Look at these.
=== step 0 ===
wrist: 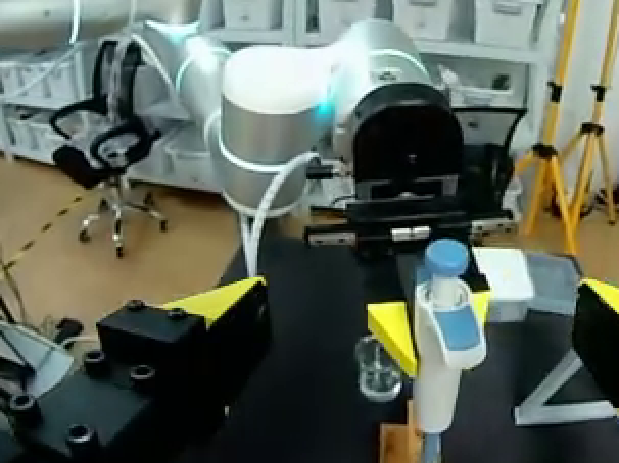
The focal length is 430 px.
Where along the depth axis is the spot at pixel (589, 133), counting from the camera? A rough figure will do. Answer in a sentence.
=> The camera is separated from the spot at pixel (589, 133) by 1.7 m.
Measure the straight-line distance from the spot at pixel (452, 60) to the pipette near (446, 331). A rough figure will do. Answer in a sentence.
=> The 3D distance between the spot at pixel (452, 60) and the pipette near (446, 331) comes to 2.0 m.
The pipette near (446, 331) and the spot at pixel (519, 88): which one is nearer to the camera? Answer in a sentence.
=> In the depth comparison of the pipette near (446, 331) and the spot at pixel (519, 88), the closer one is the pipette near (446, 331).
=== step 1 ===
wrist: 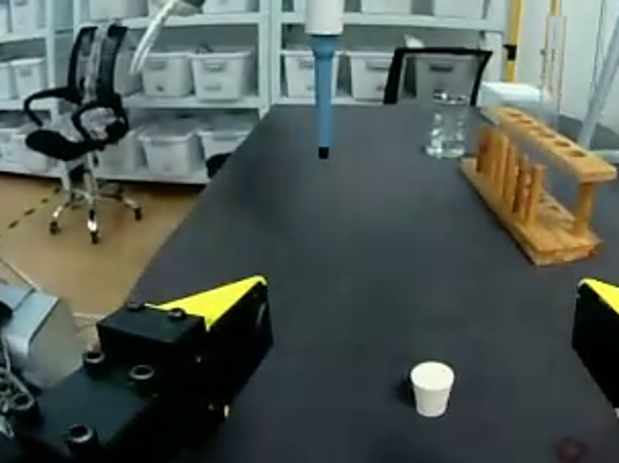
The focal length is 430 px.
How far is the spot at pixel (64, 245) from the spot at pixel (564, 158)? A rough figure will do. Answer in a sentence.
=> The spot at pixel (64, 245) and the spot at pixel (564, 158) are 2.1 m apart.
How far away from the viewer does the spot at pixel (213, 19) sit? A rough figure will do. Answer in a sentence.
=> Along the camera's viewing axis, the spot at pixel (213, 19) is 1.9 m out.
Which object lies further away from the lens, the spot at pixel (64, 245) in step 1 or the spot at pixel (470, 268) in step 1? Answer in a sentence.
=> Of the two, the spot at pixel (64, 245) in step 1 and the spot at pixel (470, 268) in step 1, the farther is the spot at pixel (64, 245) in step 1.
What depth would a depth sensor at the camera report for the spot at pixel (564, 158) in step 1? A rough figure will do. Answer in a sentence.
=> Measured from the camera, the spot at pixel (564, 158) in step 1 is 0.3 m away.
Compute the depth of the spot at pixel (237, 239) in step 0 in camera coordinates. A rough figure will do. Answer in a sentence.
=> Relative to the camera, the spot at pixel (237, 239) in step 0 sits at a depth of 2.2 m.
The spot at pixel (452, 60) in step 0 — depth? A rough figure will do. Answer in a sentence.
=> From where the picture was taken, the spot at pixel (452, 60) in step 0 is about 1.9 m away.
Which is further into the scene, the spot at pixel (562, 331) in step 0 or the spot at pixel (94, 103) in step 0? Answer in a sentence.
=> Of the spot at pixel (562, 331) in step 0 and the spot at pixel (94, 103) in step 0, the one sitting further away is the spot at pixel (94, 103) in step 0.
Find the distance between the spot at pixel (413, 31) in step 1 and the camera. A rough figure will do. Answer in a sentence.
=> The distance from the camera to the spot at pixel (413, 31) in step 1 is 2.1 m.
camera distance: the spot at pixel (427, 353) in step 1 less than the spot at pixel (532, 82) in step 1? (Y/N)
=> Y
